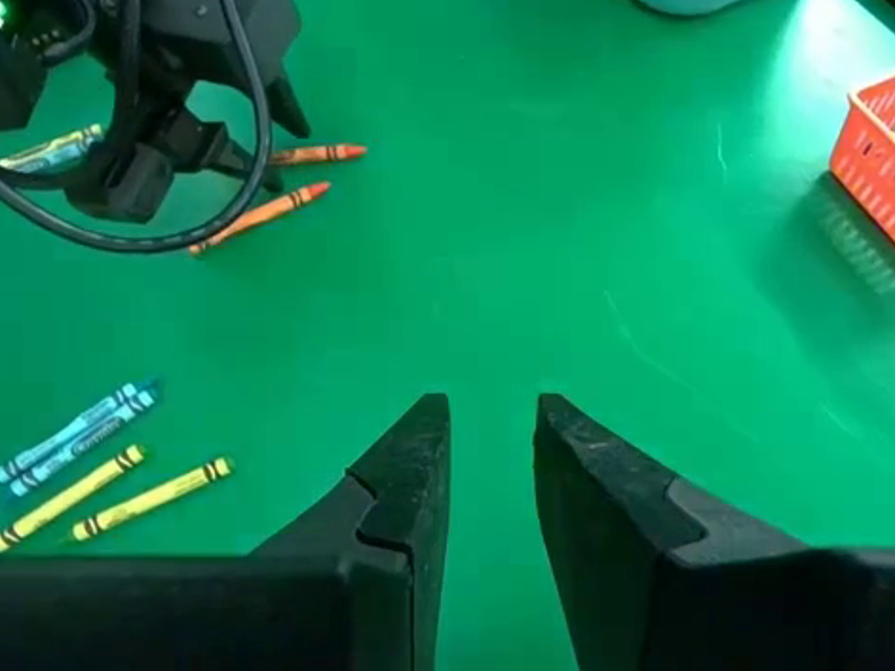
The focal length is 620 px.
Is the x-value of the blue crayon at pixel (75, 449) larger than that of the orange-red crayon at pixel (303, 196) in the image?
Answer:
No.
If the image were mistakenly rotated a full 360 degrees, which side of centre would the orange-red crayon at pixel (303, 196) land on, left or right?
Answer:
Left.
